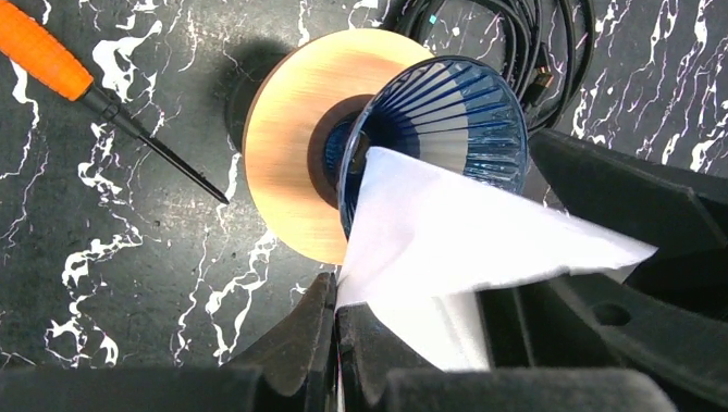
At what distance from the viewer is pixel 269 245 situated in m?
0.39

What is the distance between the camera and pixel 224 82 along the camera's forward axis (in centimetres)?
33.7

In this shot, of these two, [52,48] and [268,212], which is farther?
[52,48]

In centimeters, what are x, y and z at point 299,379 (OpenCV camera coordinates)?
(-1.0, 2.6, 6.8)

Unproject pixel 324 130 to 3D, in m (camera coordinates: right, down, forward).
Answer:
(-0.019, -0.036, 0.227)

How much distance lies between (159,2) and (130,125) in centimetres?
8.3

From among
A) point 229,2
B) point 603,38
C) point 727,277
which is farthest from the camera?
point 603,38

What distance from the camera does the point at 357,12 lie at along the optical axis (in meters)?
0.36

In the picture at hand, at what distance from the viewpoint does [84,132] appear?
31.1 centimetres

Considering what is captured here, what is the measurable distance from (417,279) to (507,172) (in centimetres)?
10.9

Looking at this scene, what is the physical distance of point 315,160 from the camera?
230 mm

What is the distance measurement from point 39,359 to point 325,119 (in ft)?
0.99

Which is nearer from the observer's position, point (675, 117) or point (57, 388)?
point (57, 388)

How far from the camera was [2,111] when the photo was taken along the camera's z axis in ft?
0.95

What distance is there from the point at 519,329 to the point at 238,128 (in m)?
0.27

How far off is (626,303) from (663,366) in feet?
0.08

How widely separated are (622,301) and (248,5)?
30.2 cm

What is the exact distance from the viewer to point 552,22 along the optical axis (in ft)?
1.41

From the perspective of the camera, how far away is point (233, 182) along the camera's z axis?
361mm

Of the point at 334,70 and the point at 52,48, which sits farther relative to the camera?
the point at 52,48

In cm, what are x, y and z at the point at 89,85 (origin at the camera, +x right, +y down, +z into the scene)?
(-17.4, -7.6, 29.1)

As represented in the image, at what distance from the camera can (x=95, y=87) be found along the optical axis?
297mm

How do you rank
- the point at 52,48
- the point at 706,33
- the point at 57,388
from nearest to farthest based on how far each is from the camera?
the point at 57,388 < the point at 52,48 < the point at 706,33
